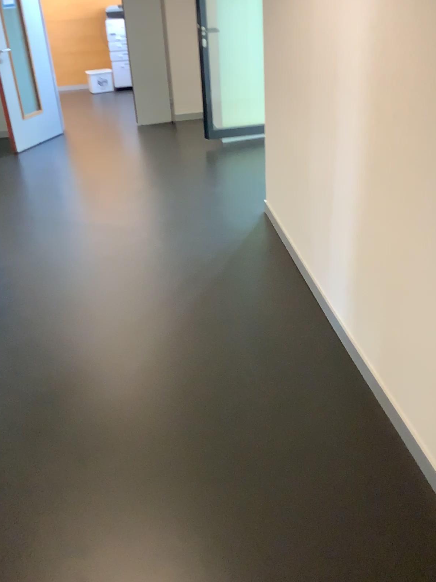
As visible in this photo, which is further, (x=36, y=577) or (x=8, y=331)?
(x=8, y=331)

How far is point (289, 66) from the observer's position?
3047mm

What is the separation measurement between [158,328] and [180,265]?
0.69 metres

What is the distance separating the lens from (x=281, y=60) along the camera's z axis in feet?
10.6

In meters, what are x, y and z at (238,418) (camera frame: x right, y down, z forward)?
(0.08, 0.50, 2.26)

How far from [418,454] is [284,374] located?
679 mm

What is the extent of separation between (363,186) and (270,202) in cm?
168

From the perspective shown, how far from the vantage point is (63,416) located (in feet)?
7.61

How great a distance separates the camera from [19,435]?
7.34 ft

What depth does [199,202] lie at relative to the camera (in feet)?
14.3

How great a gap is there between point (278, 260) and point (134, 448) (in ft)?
5.40

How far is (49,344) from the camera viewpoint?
2785 millimetres

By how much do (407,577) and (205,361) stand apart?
123cm

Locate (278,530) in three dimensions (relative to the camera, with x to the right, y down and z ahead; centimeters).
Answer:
(19, 74, 179)

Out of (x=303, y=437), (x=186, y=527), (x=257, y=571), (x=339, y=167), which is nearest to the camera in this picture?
(x=257, y=571)

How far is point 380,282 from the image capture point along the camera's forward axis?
214 cm

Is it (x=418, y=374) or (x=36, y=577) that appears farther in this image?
(x=418, y=374)

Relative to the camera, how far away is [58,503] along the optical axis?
1.93 metres

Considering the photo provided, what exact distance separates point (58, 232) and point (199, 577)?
289 centimetres

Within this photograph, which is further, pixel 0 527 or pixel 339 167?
pixel 339 167

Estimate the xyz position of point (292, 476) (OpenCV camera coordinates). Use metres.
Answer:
(0.25, 0.63, 1.98)

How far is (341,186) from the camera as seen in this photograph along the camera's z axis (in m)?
2.44

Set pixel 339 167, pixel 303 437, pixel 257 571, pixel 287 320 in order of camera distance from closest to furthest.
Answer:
pixel 257 571 → pixel 303 437 → pixel 339 167 → pixel 287 320
